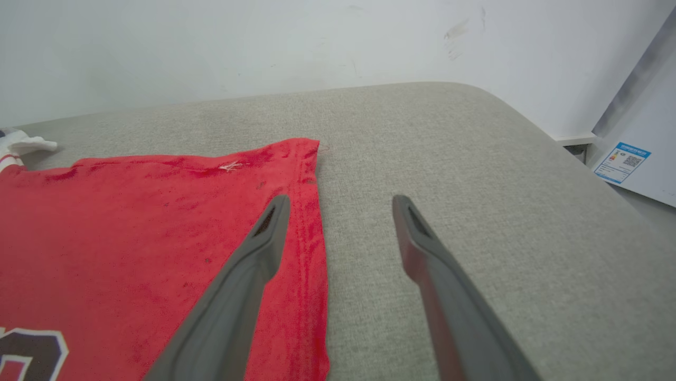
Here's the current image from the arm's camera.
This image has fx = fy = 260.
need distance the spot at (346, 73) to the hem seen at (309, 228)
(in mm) 458
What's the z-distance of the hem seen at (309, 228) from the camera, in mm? 171
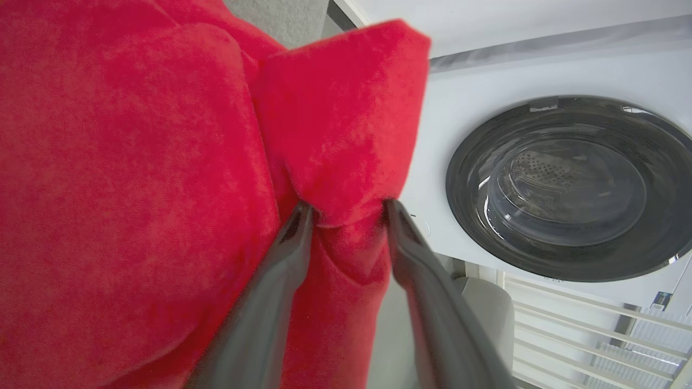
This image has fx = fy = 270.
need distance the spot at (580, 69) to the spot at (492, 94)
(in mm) 127
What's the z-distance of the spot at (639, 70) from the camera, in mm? 354
